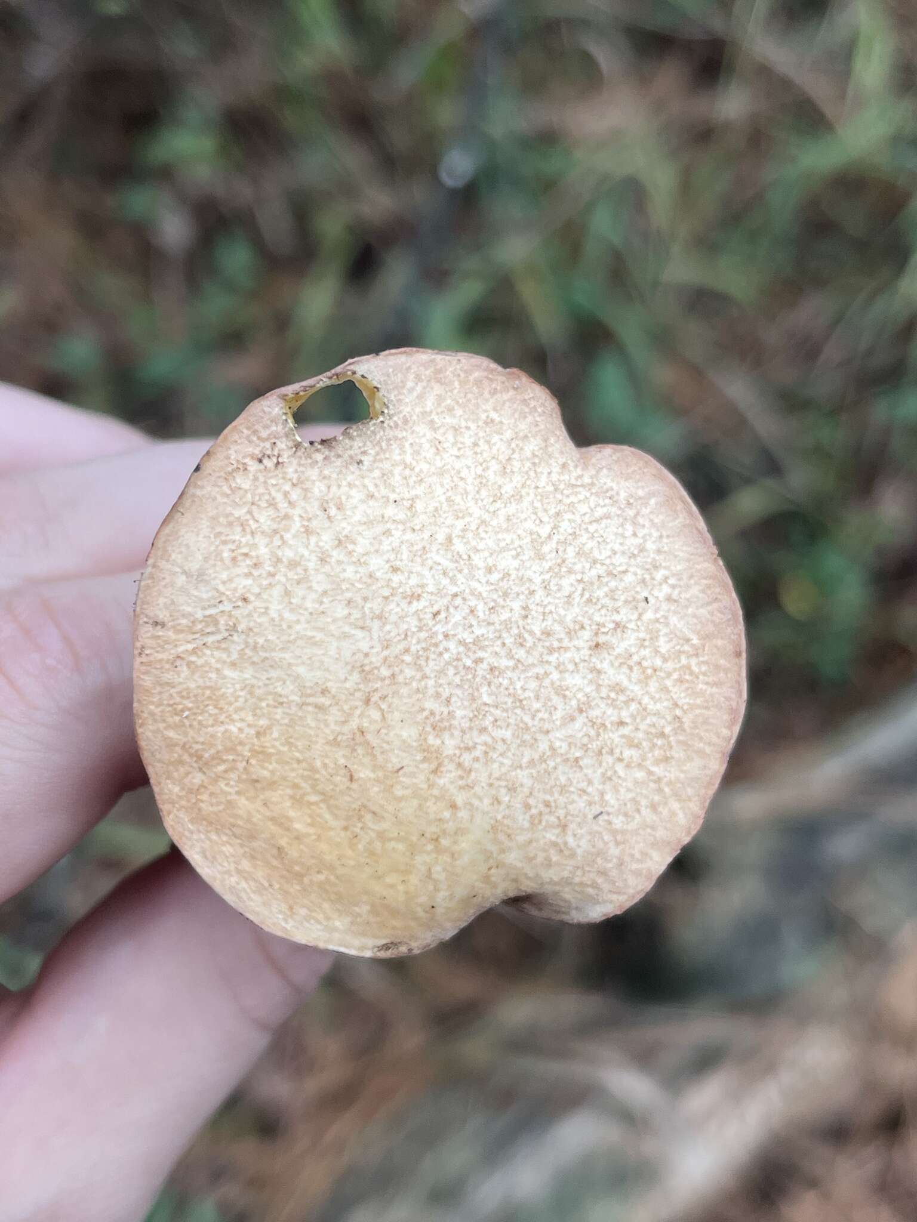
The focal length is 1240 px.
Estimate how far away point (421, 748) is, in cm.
12.1
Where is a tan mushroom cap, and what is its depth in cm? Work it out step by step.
Pixel: (433, 663)
Opposite edges: (135, 677), (741, 648)
Size in pixels = √((741 - 135)² + (677 - 648)²) = 607 px
Physical size ≈ 6.0 cm
Depth = focal length · physical size / size in pixels = 1240 · 6.0 / 607 = 12.3 cm
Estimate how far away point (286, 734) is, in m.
0.121
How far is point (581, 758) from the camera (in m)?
0.123
